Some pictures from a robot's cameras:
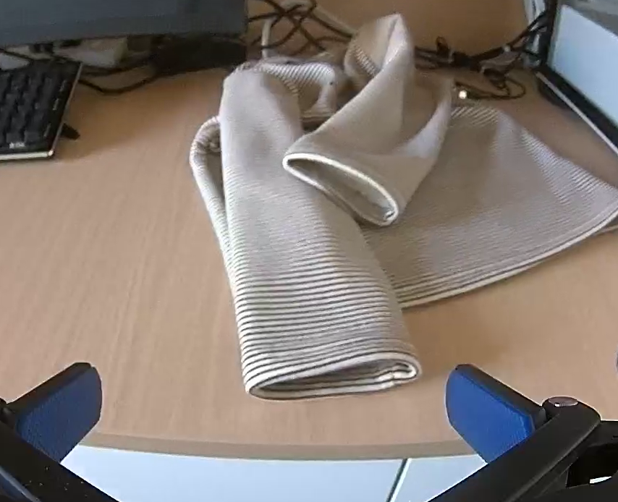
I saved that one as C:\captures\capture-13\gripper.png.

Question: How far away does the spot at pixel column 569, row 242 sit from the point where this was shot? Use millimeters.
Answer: About 363 mm.

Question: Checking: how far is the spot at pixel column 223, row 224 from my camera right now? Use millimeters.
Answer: About 366 mm.

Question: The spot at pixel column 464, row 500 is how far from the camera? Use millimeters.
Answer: About 68 mm.

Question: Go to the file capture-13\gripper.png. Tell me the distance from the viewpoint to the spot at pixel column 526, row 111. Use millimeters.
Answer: About 583 mm.

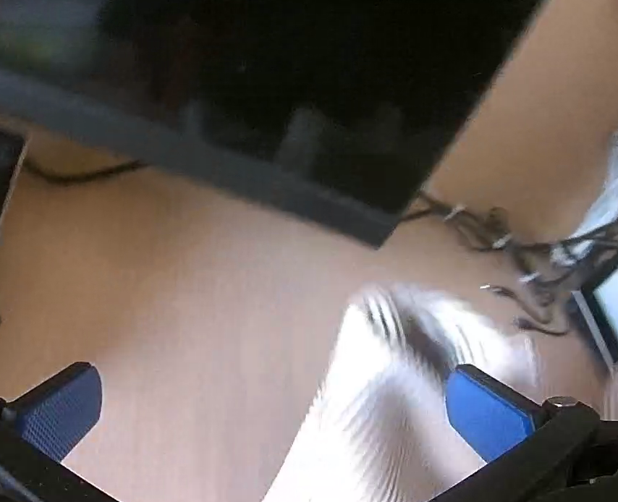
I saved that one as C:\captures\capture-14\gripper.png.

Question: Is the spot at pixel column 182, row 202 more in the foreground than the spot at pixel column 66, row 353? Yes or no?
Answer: No.

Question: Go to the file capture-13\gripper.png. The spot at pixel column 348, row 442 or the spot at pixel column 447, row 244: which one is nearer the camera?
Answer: The spot at pixel column 348, row 442.

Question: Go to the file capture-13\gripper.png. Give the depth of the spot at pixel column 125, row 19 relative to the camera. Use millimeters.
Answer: About 456 mm.

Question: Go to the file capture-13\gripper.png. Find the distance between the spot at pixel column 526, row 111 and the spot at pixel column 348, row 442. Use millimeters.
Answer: About 478 mm.

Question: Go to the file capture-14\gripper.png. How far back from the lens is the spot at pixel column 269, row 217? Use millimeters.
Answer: About 390 mm.

